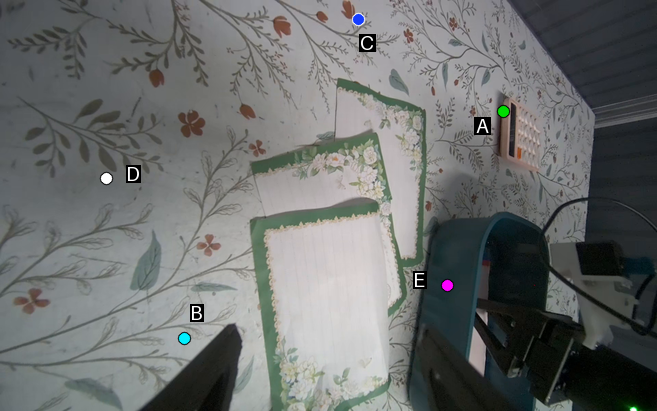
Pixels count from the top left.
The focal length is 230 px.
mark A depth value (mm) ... 337
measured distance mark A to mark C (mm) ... 259
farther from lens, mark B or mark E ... mark E
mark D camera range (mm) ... 136
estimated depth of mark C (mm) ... 221
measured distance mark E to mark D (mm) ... 288
